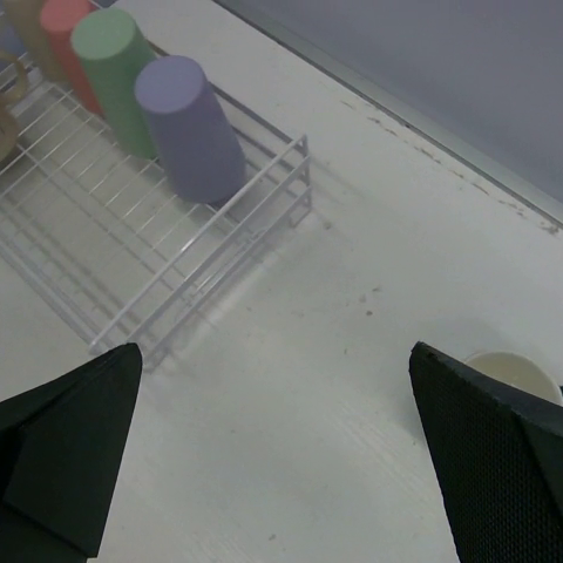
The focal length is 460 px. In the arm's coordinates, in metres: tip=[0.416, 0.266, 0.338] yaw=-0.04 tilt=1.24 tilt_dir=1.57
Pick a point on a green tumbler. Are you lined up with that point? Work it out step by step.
Green tumbler: at (112, 49)
Going straight down, the gripper lands at: (305, 422)
Error right in the picture ≈ -0.155 m
Error up in the picture ≈ 0.294 m
Picture right, in the arm's axes = (cos(yaw), sin(yaw)) = (cos(-0.04), sin(-0.04)) = (0.999, -0.040)
Picture up, in the arm's axes = (-sin(yaw), cos(yaw)) = (0.040, 0.999)
Move = error right * picture right + error up * picture up = -0.155 * (0.999, -0.040) + 0.294 * (0.040, 0.999) = (-0.143, 0.300) m
New position = tip + move = (0.416, 0.266) + (-0.143, 0.300) = (0.273, 0.566) m
Length of the move = sqrt((-0.143)^2 + 0.300^2) = 0.332 m
Lined up (within 0.02 m)? 0.332 >= 0.02, so no
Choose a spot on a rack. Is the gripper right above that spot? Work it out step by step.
Rack: at (128, 258)
Going straight down, the gripper lands at: (305, 422)
Error right in the picture ≈ -0.196 m
Error up in the picture ≈ 0.177 m
Picture right, in the arm's axes = (cos(yaw), sin(yaw)) = (cos(-0.04), sin(-0.04)) = (0.999, -0.040)
Picture up, in the arm's axes = (-sin(yaw), cos(yaw)) = (0.040, 0.999)
Move = error right * picture right + error up * picture up = -0.196 * (0.999, -0.040) + 0.177 * (0.040, 0.999) = (-0.189, 0.185) m
New position = tip + move = (0.416, 0.266) + (-0.189, 0.185) = (0.227, 0.451) m
Length of the move = sqrt((-0.189)^2 + 0.185^2) = 0.264 m
Lined up (within 0.02 m)? 0.264 >= 0.02, so no
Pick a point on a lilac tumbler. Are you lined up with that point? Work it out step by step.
Lilac tumbler: at (201, 153)
Going straight down, the gripper lands at: (305, 422)
Error right in the picture ≈ -0.086 m
Error up in the picture ≈ 0.225 m
Picture right, in the arm's axes = (cos(yaw), sin(yaw)) = (cos(-0.04), sin(-0.04)) = (0.999, -0.040)
Picture up, in the arm's axes = (-sin(yaw), cos(yaw)) = (0.040, 0.999)
Move = error right * picture right + error up * picture up = -0.086 * (0.999, -0.040) + 0.225 * (0.040, 0.999) = (-0.077, 0.228) m
New position = tip + move = (0.416, 0.266) + (-0.077, 0.228) = (0.339, 0.494) m
Length of the move = sqrt((-0.077)^2 + 0.228^2) = 0.241 m
Lined up (within 0.02 m)? 0.241 >= 0.02, so no
